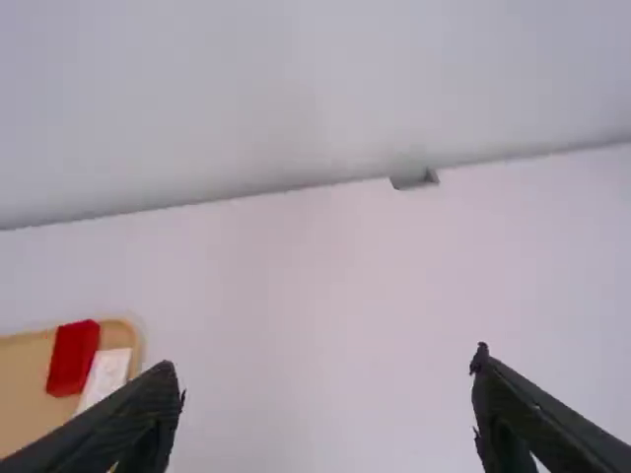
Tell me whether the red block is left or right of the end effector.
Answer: Left
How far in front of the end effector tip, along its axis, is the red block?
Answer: 19.6 cm
